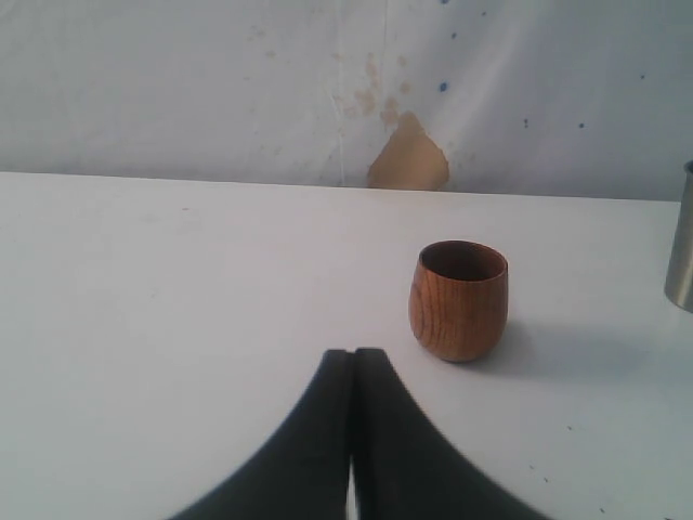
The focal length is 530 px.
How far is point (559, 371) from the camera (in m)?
0.408
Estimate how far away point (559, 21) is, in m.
0.651
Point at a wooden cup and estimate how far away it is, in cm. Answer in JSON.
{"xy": [458, 297], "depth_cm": 38.1}
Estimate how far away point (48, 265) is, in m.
0.538
